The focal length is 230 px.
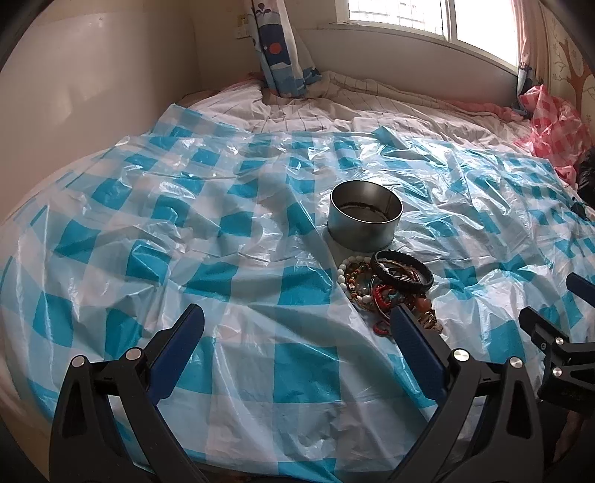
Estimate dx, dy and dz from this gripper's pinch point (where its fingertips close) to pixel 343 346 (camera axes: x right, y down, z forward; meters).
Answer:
(0.042, 0.057, 0.054)

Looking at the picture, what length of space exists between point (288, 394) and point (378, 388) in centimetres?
7.4

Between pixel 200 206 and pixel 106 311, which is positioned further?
pixel 200 206

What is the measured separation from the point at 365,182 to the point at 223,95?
2.194ft

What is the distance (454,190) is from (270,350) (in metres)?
0.428

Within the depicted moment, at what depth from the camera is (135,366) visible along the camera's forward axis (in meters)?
0.053

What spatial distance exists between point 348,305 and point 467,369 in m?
0.153

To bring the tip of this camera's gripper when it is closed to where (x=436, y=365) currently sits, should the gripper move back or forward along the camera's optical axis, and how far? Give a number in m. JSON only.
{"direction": "back", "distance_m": 0.069}

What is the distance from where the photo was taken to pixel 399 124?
0.617 metres

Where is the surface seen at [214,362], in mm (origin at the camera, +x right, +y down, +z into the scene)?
(-72, 107, 174)

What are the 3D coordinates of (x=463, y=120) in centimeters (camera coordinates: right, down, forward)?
(75.1, -54.3, 70.9)

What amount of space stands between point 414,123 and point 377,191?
542 millimetres

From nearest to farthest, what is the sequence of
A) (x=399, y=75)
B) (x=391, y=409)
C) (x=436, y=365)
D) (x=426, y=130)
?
1. (x=436, y=365)
2. (x=391, y=409)
3. (x=426, y=130)
4. (x=399, y=75)

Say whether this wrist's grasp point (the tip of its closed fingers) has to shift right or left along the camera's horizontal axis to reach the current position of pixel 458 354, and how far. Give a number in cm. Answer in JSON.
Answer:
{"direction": "right", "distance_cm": 5.9}

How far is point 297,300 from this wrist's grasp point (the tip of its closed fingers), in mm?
108

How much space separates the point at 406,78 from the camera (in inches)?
33.10

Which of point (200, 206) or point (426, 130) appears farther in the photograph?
point (426, 130)

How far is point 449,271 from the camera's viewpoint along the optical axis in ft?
0.814

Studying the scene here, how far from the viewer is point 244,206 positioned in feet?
1.184

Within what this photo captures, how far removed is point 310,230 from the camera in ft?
1.000

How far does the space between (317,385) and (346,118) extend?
0.812 m

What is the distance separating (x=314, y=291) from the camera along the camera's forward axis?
0.797 ft

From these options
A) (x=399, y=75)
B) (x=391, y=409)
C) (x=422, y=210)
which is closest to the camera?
(x=391, y=409)

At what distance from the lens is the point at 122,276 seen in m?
0.215

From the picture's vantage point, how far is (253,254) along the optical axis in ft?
0.930

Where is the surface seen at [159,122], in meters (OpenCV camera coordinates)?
(-0.369, -0.324, 0.481)

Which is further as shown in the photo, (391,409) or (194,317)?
(391,409)
